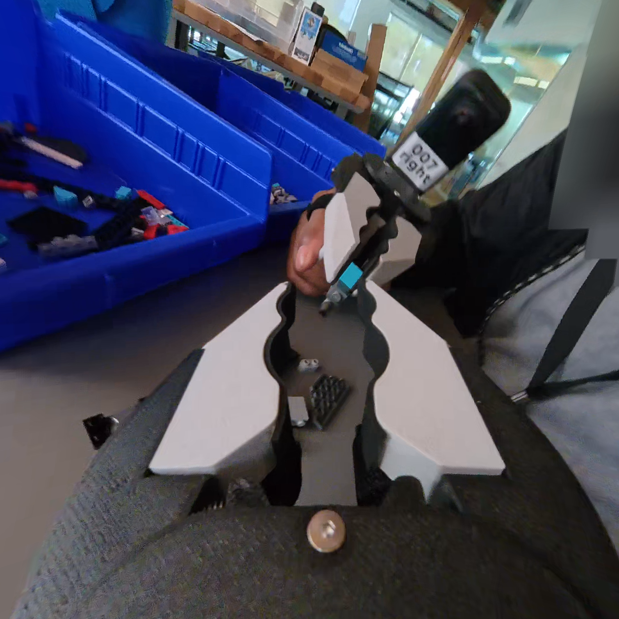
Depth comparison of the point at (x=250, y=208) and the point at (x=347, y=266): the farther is the point at (x=250, y=208).
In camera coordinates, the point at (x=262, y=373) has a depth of 8.6 cm.
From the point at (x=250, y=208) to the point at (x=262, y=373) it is 22.0 cm.
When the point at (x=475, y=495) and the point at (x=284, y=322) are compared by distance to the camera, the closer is the point at (x=475, y=495).
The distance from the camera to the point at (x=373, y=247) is 24.8 cm.
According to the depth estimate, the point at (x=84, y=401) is 16.7 cm from the camera.
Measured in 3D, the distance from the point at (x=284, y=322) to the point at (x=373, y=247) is 16.2 cm.
